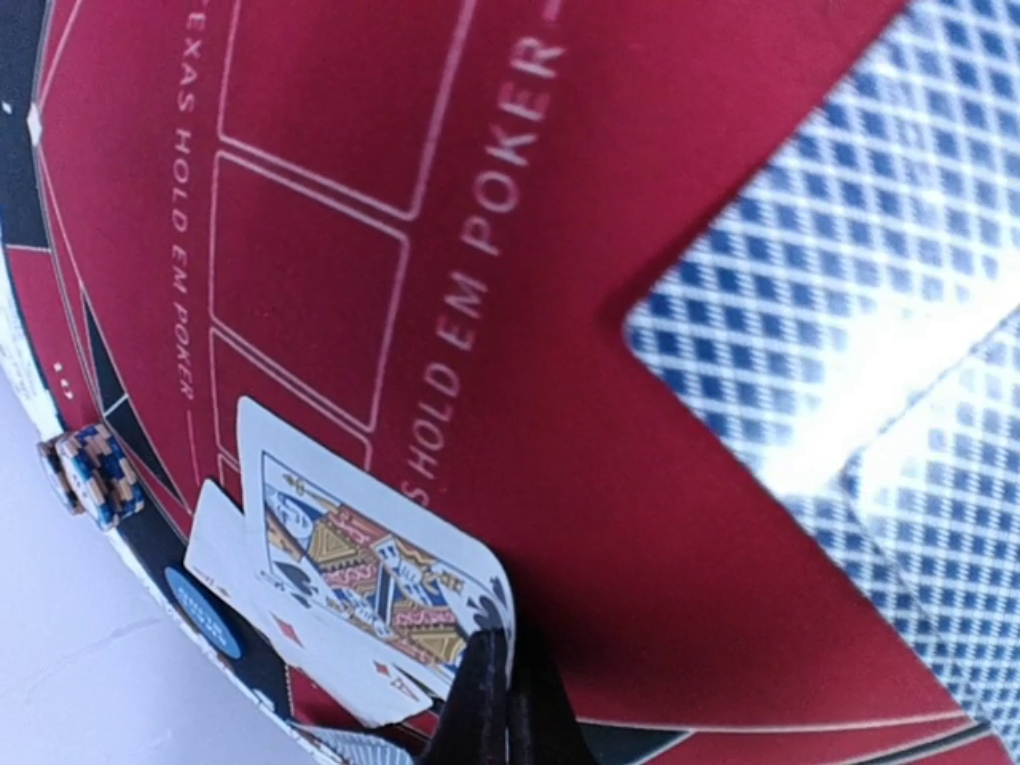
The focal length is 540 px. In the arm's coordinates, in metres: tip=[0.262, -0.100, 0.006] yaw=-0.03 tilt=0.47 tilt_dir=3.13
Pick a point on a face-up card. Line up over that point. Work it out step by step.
Face-up card: at (384, 572)
Where the gripper would land: (511, 645)
Offset right in the image ≈ -0.028 m
Offset up in the image ≈ 0.007 m
Image right, in the arm's axes = (cos(yaw), sin(yaw)) = (cos(-0.03), sin(-0.03)) = (1.000, -0.030)
Image up, in the arm's axes = (-sin(yaw), cos(yaw)) = (0.030, 1.000)
Move = offset right × image right + offset up × image up = -0.028 × (1.000, -0.030) + 0.007 × (0.030, 1.000) = (-0.028, 0.008) m
New position = tip + move = (0.262, -0.100) + (-0.028, 0.008) = (0.234, -0.092) m
Distance to move = √((-0.028)² + 0.008²) = 0.029 m
Already lined up (within 0.02 m)? 0.029 ≥ 0.02, so no
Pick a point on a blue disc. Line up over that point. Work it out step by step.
Blue disc: at (193, 601)
Where the gripper would land: (511, 645)
Offset right in the image ≈ -0.146 m
Offset up in the image ≈ -0.076 m, ignoring height (the point only appears above the landing spot because of the viewpoint)
Image right, in the arm's axes = (cos(yaw), sin(yaw)) = (cos(-0.03), sin(-0.03)) = (1.000, -0.030)
Image up, in the arm's axes = (-sin(yaw), cos(yaw)) = (0.030, 1.000)
Move = offset right × image right + offset up × image up = -0.146 × (1.000, -0.030) + (-0.076) × (0.030, 1.000) = (-0.148, -0.072) m
New position = tip + move = (0.262, -0.100) + (-0.148, -0.072) = (0.114, -0.172) m
Distance to move = √((-0.148)² + (-0.072)²) = 0.165 m
Already lined up (within 0.02 m)? 0.165 ≥ 0.02, so no
